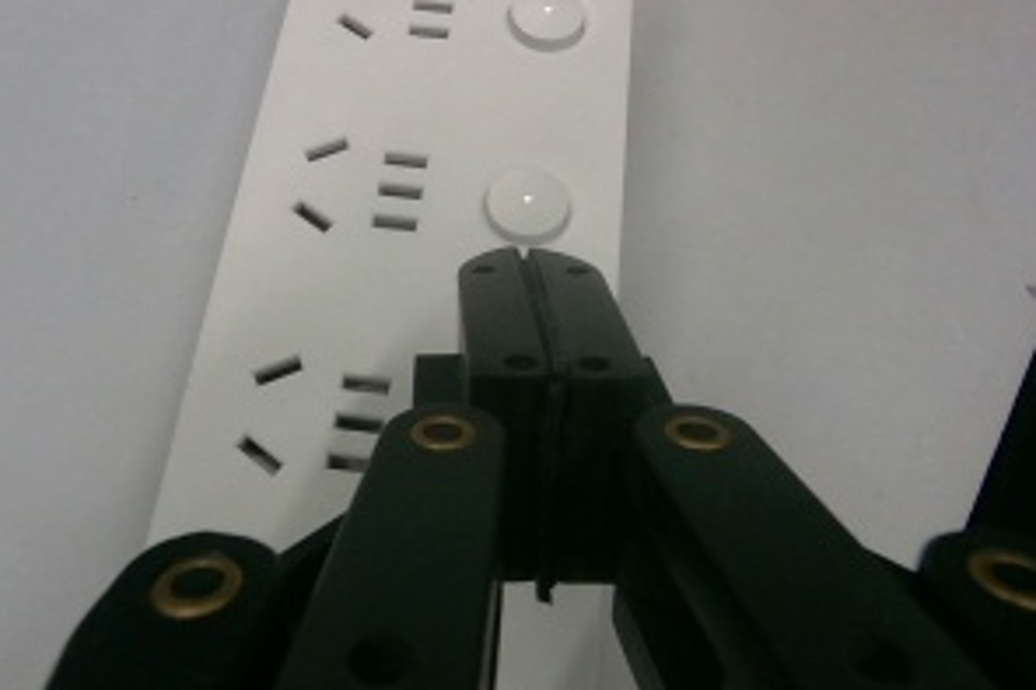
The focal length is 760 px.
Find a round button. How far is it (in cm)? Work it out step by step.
Location: (526, 204)
Opposite edges: (484, 204), (572, 204)
Size in pixels = 572 − 484 = 88 px
Physical size ≈ 1.6 cm
Depth = focal length × physical size ÷ size in pixels = 760 × 1.6 ÷ 88 = 13.8 cm
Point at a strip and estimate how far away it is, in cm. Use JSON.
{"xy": [428, 85], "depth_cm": 14.4}
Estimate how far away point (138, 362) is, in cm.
15.5
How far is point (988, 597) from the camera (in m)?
0.06
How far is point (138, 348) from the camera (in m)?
0.16
